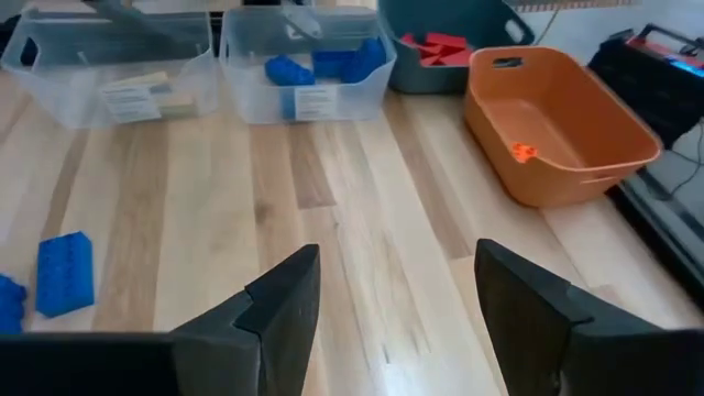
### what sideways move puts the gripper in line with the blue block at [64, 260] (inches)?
10.1 to the left

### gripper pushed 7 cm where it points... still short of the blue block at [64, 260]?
yes

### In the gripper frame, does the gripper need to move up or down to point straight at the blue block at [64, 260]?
down

